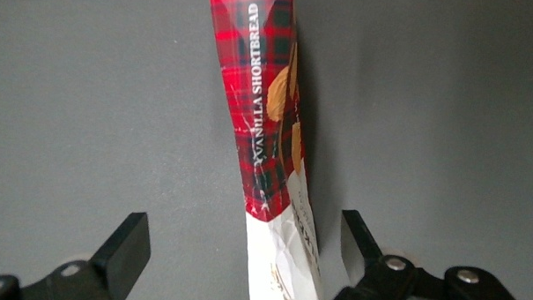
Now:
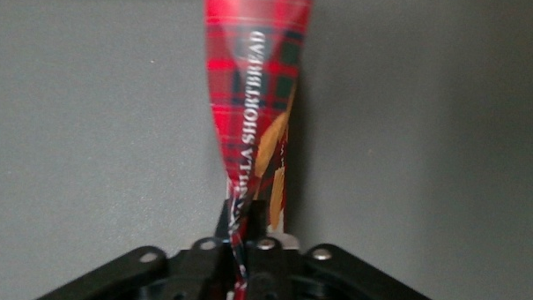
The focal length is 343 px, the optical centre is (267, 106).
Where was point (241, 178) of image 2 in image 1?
[258, 126]
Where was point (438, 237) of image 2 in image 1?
[441, 176]
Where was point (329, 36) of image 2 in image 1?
[329, 4]
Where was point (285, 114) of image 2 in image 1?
[289, 70]
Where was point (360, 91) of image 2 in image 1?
[362, 51]
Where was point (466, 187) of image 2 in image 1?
[465, 130]
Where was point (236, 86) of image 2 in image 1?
[247, 54]
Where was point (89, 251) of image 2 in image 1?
[140, 207]
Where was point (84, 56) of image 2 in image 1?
[117, 42]
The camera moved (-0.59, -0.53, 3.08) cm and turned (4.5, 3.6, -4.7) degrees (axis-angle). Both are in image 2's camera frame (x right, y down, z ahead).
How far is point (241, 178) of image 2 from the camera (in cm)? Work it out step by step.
In image 1: (258, 126)
Lens distortion: small
Without the rotation = (258, 126) rotated by (-4.5, -3.6, 4.7) degrees = (233, 152)
Parallax in y = 152 - 178 = -26 px
Pixels from centre = 152 - 106 = 46 px
Depth = (focal length × move down - pixels from centre × move ahead) / parallax = (343 × (-0.53) - 46 × 3.08) / (-26) = (-181.79 - 141.68) / (-26) = -323.47 / (-26) = 12.4 cm
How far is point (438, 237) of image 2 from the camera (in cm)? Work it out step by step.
In image 1: (441, 176)
Lens distortion: small
Without the rotation = (441, 176) rotated by (-4.5, -3.6, 4.7) degrees = (411, 215)
Parallax in x = 411 - 438 = -27 px
Pixels from centre = 411 - 267 = 144 px
Depth = (focal length × move right - pixels from centre × move ahead) / parallax = (343 × (-0.59) - 144 × 3.08) / (-27) = (-202.37 - 443.52) / (-27) = -645.89 / (-27) = 23.9 cm
